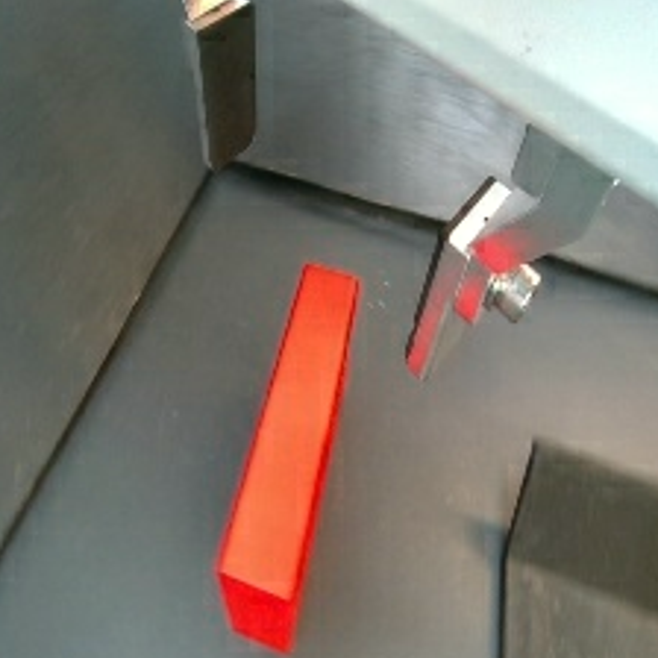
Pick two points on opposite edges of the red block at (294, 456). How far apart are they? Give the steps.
Real span ≈ 2.6 cm
Opposite edges: (250, 448), (325, 463)
Apparent span = sqrt((325 - 250)^2 + (463 - 448)^2) = 76 px
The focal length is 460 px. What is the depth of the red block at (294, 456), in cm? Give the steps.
Distance = focal length * real span / apparent span = 460 * 2.6 / 76 = 15.7 cm
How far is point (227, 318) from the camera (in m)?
0.26
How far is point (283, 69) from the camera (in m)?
0.30
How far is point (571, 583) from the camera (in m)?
0.19
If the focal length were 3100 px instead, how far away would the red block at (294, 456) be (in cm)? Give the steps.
Distance = focal length * real span / apparent span = 3100 * 2.6 / 76 = 106.1 cm
